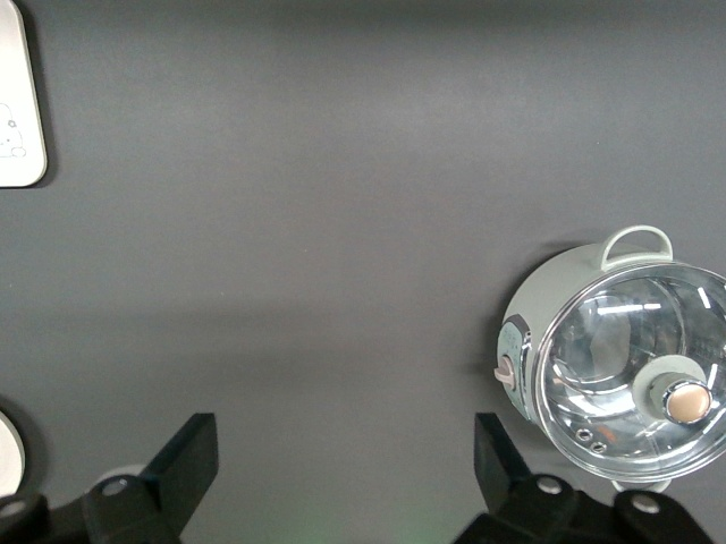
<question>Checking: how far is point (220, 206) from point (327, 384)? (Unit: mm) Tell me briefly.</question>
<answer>The distance separating point (220, 206) and point (327, 384) is roughly 274 millimetres.</answer>
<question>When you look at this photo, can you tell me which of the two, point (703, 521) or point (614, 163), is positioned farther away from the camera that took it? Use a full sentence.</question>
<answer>Of point (703, 521) and point (614, 163), the camera is farther from point (703, 521).</answer>
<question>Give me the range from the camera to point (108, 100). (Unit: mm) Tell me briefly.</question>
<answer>The camera depth at point (108, 100) is 530 millimetres.</answer>
